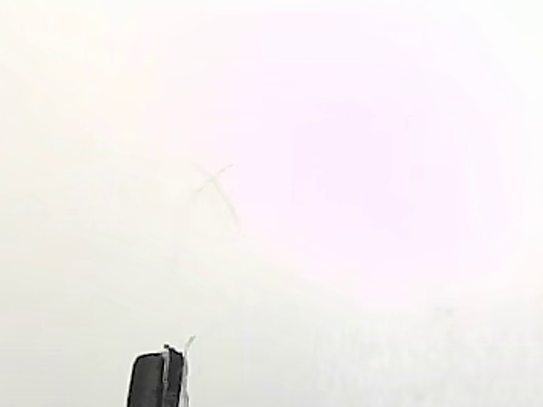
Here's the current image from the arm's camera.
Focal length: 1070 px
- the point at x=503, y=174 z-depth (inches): 9
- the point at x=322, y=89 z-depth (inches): 10
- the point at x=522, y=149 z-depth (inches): 10
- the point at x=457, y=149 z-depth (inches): 10
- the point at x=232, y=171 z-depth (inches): 9
